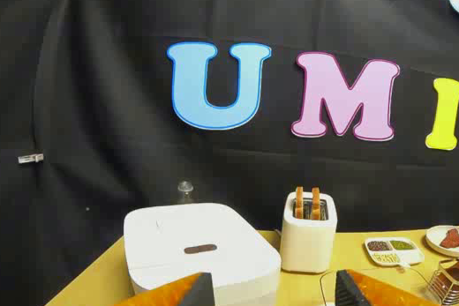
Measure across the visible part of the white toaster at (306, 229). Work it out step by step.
Real size ≈ 12.2 cm
Endpoints: (282, 227), (336, 233)
Apparent size = √((336 - 282)² + (233 - 227)²) = 54 px
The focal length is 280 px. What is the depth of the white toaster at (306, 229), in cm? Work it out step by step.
Distance = focal length × real size / apparent size = 280 × 12.2 / 54 = 63.3 cm
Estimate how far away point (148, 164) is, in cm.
83.3
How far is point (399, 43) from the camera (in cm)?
84.6
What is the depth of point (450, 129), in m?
0.888
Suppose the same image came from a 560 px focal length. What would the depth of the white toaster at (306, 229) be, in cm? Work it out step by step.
Distance = focal length × real size / apparent size = 560 × 12.2 / 54 = 126.5 cm
